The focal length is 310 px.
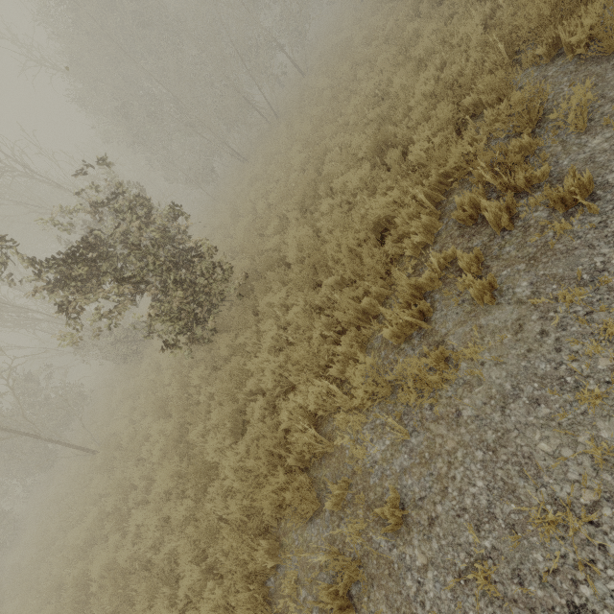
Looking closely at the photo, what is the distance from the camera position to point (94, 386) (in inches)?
850

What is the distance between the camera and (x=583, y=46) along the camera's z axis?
13.2ft

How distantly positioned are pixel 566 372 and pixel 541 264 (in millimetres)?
1181

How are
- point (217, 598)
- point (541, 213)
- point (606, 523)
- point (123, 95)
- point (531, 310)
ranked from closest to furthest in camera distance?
point (606, 523), point (531, 310), point (541, 213), point (217, 598), point (123, 95)

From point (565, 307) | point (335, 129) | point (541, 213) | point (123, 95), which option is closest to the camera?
point (565, 307)

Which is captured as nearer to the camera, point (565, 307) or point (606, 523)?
point (606, 523)

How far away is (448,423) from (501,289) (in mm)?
1558

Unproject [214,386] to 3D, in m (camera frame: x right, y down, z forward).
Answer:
(-2.21, 1.89, 7.34)

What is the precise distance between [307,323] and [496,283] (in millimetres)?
3091

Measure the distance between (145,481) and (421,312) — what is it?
8.09m

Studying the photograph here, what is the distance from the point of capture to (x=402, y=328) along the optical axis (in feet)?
12.8

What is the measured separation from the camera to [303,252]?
6.94 m

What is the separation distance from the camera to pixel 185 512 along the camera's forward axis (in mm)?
5285

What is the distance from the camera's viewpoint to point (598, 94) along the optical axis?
3.65m

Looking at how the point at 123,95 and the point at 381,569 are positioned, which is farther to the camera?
the point at 123,95

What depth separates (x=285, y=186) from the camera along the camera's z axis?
11.2 metres

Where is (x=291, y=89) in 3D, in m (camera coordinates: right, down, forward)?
(-1.11, -15.18, 21.45)

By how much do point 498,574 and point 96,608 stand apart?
317 inches

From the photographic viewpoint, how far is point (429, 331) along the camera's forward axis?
3773 millimetres

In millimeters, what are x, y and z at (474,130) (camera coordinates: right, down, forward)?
(2620, -2755, 4805)

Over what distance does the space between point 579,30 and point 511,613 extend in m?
5.89

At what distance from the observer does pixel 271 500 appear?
12.3ft

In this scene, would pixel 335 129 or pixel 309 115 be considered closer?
pixel 335 129
